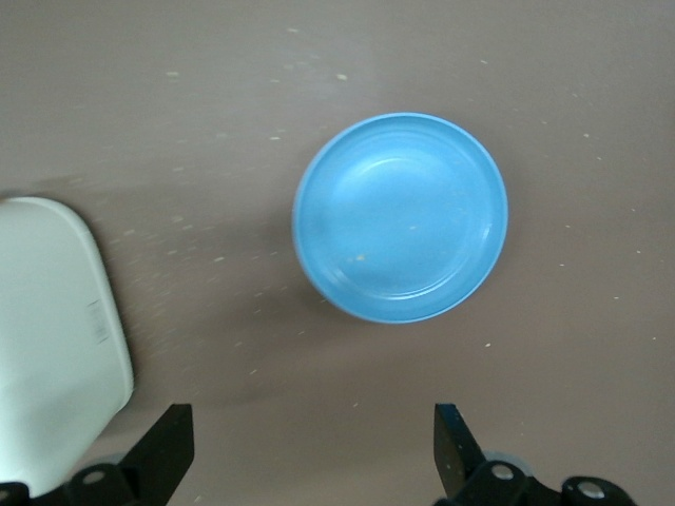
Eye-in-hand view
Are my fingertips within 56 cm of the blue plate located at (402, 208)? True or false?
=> True.
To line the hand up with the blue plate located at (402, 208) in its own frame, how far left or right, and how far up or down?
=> 6.9 cm to the right; 8.9 cm up.
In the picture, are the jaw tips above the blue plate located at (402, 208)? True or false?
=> False.
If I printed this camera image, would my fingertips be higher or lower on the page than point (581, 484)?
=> Higher.
